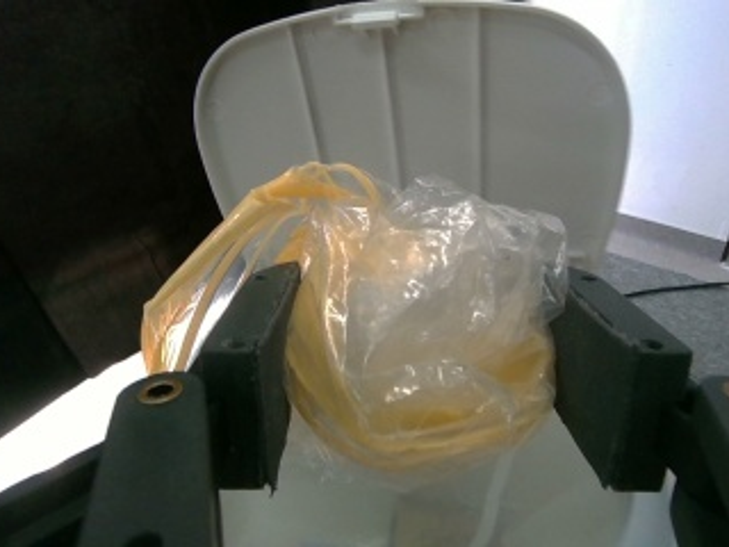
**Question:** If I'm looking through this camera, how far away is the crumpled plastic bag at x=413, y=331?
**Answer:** 8.8 cm

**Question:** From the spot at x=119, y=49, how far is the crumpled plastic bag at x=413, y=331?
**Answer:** 113.0 cm

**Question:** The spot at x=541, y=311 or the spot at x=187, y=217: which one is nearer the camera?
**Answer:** The spot at x=541, y=311

